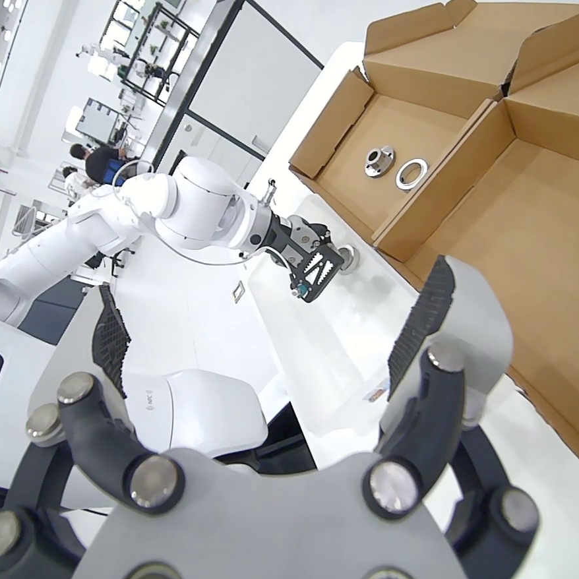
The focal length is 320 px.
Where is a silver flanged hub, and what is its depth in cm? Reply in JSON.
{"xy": [378, 162], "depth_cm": 51.7}
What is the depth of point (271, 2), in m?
3.272
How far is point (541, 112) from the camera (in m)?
0.296
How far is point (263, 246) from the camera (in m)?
0.429
